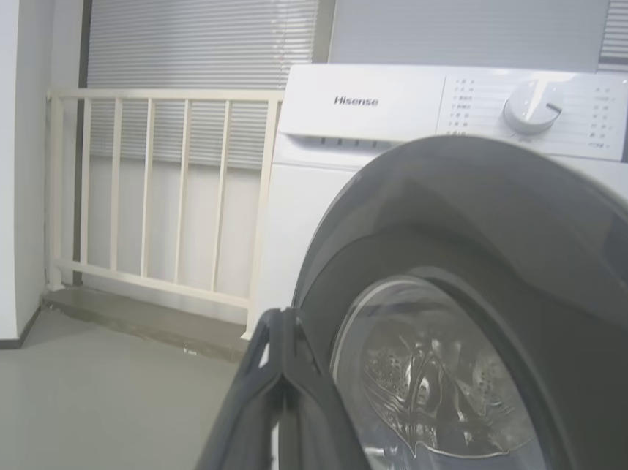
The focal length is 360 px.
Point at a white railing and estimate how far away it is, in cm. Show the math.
Location: (191, 95)
Edge pixels: (164, 291), (166, 89)
Size in the image = √((166 - 164)² + (291 - 89)²) = 202 px
Physical size ≈ 77.7 cm
Depth = focal length × physical size / size in the image = 360 × 77.7 / 202 = 138.5 cm
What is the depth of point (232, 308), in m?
1.532
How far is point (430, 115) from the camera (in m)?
0.425
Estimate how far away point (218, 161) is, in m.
1.339
